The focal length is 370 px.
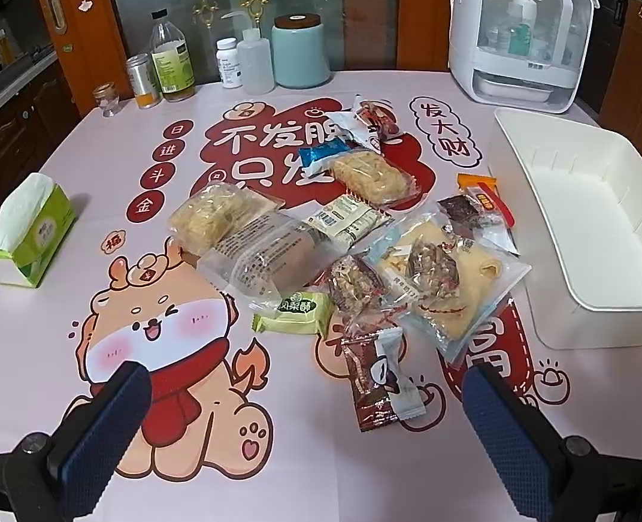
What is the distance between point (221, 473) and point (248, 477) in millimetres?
22

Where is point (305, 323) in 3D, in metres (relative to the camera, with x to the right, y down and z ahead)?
(-0.013, 0.054, 0.315)

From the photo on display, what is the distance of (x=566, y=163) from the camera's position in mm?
458

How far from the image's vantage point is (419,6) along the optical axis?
0.614m

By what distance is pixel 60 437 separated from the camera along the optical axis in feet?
0.205

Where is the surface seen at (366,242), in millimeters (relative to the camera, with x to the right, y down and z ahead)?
(49, -20, 394)

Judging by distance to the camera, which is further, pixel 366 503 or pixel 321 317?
pixel 321 317

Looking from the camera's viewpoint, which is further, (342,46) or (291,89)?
(342,46)

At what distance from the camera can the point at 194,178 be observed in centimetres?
48.2

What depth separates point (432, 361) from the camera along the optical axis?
30.5 centimetres

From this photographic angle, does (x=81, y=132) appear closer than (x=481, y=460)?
No

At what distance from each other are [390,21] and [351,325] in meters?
0.666

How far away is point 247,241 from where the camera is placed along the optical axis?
338 mm

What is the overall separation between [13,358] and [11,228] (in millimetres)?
154

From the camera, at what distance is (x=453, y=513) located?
219mm

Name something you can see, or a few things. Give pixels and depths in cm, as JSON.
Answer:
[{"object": "teal canister", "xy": [299, 51], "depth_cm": 59.0}, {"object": "empty white tray", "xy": [604, 226], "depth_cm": 39.8}, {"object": "white cabinet appliance", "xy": [522, 27], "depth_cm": 49.4}, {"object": "green tissue box", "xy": [33, 236], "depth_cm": 35.6}, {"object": "brown snack bar", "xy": [375, 382], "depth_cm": 27.8}]

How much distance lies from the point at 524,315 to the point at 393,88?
50.4 centimetres

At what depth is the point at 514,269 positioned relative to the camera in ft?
1.068
